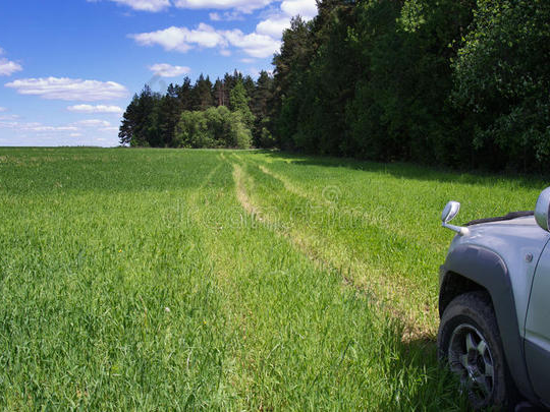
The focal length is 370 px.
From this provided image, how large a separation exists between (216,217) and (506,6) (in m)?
15.1

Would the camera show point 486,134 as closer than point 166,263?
No

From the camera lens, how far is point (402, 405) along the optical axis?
263 centimetres

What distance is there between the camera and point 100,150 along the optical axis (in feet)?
238

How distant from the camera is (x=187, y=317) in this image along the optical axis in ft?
12.1

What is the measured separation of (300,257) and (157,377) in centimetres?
342

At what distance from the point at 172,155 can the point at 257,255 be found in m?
49.5

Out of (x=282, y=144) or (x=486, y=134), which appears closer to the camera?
(x=486, y=134)

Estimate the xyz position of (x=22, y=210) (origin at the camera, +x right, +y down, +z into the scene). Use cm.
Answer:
(-636, 10, 959)

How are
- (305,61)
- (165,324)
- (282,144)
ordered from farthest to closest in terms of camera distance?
(282,144), (305,61), (165,324)

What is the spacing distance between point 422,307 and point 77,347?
146 inches

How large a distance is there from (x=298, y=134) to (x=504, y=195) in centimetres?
4248

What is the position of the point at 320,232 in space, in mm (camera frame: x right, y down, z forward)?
(1004, 585, 8248)

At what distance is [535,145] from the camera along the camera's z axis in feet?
49.6

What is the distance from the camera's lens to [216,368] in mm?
2931

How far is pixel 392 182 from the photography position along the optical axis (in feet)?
52.6

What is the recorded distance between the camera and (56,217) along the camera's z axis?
8.68 metres

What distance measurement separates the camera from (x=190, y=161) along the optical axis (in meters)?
37.2

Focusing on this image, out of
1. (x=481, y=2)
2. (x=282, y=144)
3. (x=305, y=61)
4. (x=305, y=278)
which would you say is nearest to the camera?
(x=305, y=278)

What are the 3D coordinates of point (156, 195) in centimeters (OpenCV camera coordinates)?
(-408, -35, 1296)

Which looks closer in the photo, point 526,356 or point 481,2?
point 526,356

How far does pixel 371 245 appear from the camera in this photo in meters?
6.92

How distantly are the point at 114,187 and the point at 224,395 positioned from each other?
14.2m
